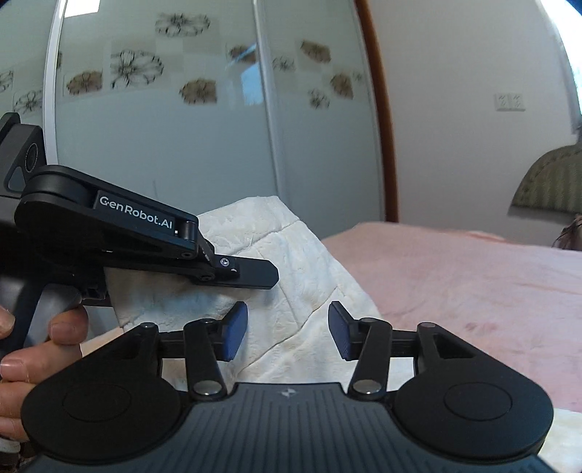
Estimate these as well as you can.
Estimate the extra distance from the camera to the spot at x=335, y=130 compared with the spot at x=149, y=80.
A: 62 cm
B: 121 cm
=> A
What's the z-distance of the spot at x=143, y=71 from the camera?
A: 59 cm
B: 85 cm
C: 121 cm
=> A
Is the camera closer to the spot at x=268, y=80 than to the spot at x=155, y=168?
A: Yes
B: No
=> B
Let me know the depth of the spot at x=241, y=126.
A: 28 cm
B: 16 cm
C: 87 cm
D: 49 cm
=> C
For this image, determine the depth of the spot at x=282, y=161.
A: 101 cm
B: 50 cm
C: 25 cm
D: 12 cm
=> A
